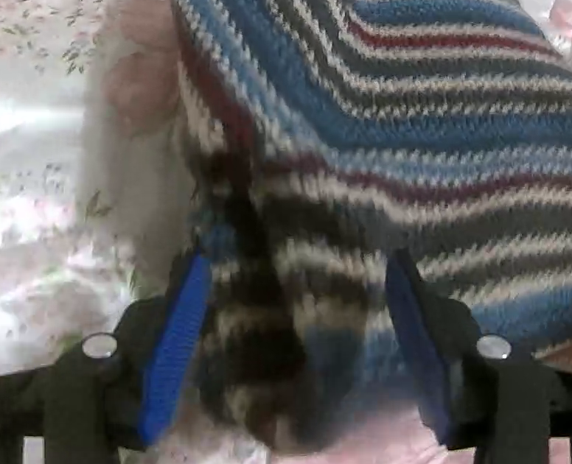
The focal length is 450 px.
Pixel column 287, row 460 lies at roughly 7 inches from the camera.
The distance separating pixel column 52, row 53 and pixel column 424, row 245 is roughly 8 inches.
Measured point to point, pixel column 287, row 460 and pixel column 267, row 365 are 2 inches apart.
